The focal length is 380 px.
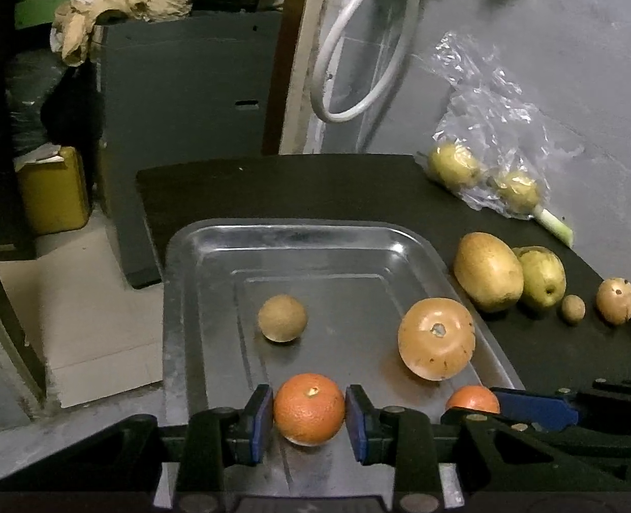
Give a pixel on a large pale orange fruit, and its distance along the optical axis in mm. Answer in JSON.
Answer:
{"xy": [437, 338], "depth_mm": 196}

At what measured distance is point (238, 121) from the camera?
1.060 meters

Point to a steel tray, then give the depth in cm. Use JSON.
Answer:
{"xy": [286, 232], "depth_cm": 28.8}

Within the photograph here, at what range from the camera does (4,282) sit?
1.093 meters

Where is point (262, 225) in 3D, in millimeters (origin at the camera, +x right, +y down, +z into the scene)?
(-40, -24, 283)

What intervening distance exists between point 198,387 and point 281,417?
0.053 meters

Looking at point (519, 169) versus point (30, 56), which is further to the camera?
point (30, 56)

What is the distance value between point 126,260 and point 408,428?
1.239 m

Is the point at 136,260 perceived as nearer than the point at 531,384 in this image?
No

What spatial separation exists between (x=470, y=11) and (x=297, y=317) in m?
0.576

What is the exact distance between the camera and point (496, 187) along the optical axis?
1.443 feet

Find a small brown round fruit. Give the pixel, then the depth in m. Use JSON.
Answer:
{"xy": [282, 318], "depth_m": 0.204}

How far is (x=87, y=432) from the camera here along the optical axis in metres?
0.784

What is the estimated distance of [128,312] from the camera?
3.703ft

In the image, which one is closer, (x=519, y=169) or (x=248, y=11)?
(x=519, y=169)

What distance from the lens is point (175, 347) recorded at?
0.595ft

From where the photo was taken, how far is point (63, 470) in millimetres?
57

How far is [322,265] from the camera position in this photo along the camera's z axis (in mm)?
281

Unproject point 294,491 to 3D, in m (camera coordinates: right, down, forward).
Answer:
(-0.009, 0.105, 0.146)

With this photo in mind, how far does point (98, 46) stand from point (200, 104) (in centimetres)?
35.1
